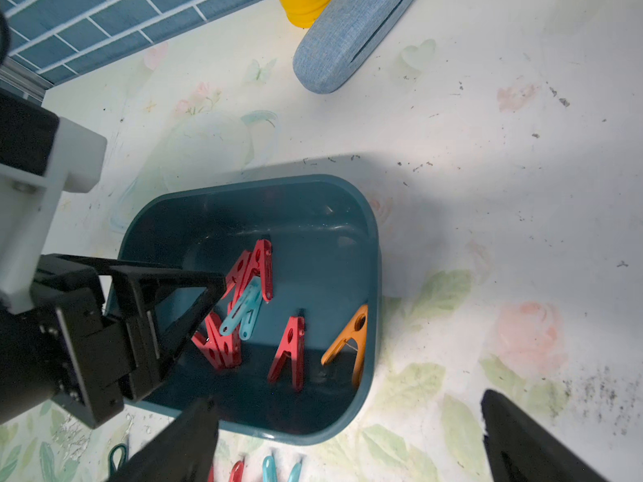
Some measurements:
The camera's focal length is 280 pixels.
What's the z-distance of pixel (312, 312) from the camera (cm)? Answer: 25 cm
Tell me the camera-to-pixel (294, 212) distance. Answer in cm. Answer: 26 cm
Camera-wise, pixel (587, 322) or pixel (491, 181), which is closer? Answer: pixel (587, 322)
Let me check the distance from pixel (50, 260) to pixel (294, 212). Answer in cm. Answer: 16 cm
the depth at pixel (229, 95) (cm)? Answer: 38 cm
